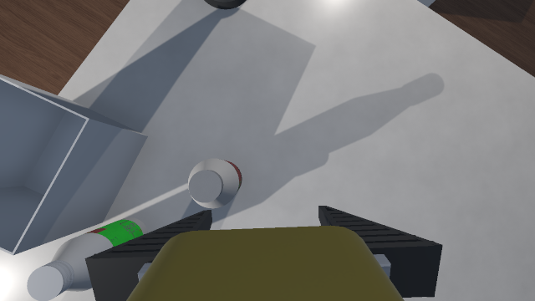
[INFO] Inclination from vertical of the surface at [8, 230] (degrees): 0
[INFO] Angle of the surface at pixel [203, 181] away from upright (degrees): 90
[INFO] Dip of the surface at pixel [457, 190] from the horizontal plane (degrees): 0
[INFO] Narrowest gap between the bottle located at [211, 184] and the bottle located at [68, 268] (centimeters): 10.6
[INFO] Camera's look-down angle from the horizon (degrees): 84
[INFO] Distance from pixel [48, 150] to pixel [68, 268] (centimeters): 21.6
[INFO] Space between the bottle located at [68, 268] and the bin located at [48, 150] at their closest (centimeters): 1.5
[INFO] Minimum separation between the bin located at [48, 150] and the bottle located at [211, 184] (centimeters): 10.5
